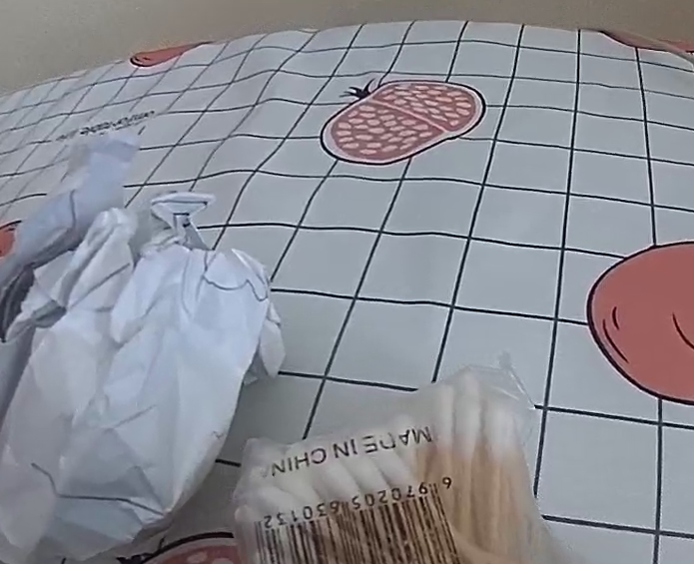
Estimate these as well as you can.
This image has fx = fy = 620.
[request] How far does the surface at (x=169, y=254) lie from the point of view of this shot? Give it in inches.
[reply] 4.6
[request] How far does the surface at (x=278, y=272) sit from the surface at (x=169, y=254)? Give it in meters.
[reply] 0.079
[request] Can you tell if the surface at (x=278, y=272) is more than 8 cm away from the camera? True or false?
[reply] True
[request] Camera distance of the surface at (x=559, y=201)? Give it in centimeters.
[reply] 19.6
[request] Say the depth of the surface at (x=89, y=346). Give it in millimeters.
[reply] 109
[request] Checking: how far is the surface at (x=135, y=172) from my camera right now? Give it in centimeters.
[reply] 26.8
